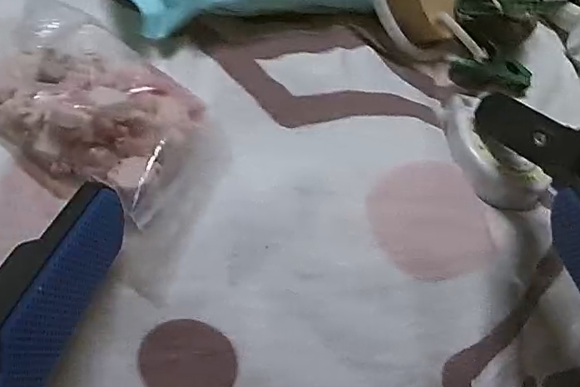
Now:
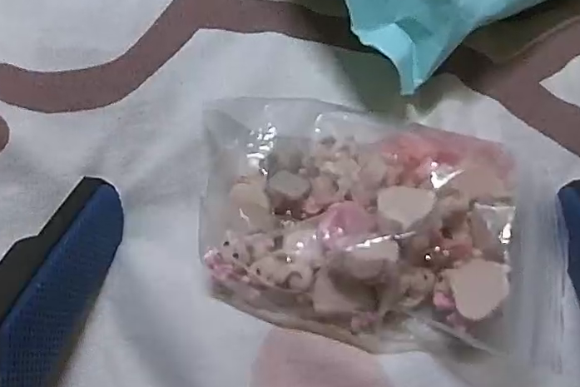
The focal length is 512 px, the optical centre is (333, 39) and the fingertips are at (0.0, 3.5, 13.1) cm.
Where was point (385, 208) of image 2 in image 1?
[94, 93]
